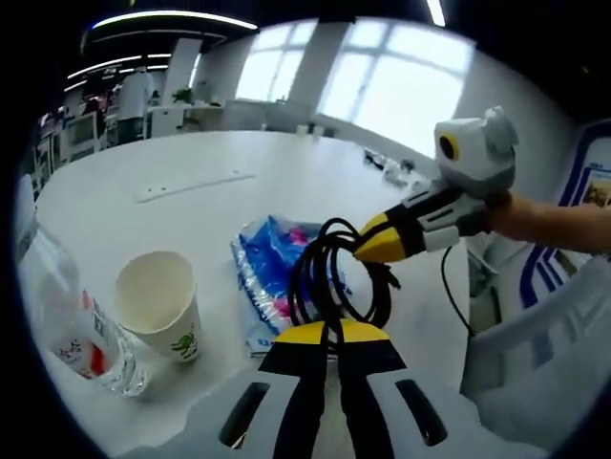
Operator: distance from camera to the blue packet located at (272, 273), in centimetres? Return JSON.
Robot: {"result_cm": 22.2}
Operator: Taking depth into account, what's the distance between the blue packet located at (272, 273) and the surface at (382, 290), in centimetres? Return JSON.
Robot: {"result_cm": 12.1}
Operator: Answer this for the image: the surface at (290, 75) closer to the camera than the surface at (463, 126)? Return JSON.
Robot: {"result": false}
